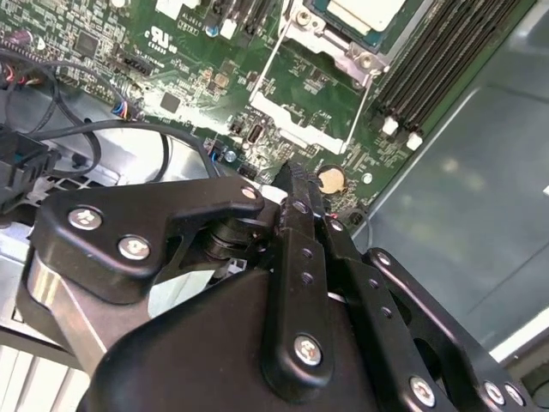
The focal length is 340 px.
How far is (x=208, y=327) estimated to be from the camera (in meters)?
0.06

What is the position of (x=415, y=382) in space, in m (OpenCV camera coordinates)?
(0.028, 0.035, 0.067)

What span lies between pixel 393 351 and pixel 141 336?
0.167 ft

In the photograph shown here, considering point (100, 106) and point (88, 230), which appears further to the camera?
point (100, 106)

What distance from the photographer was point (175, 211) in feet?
0.28

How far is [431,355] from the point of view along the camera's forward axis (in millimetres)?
98

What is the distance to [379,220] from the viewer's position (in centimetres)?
24.7

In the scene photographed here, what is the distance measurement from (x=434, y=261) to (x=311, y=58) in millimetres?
140

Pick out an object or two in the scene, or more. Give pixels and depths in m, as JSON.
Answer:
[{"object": "steel cpu cover", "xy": [338, 46], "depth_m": 0.202}]

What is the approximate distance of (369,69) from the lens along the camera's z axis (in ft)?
0.69

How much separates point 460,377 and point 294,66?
7.37 inches

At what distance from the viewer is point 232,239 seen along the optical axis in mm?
110

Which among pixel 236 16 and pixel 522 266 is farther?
pixel 236 16

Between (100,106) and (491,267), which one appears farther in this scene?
(100,106)

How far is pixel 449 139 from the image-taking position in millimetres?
217

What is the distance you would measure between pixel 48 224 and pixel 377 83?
208 millimetres

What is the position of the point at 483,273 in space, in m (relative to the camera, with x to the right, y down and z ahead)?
(0.094, 0.031, 0.150)

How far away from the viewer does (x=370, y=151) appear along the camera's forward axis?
0.24 meters
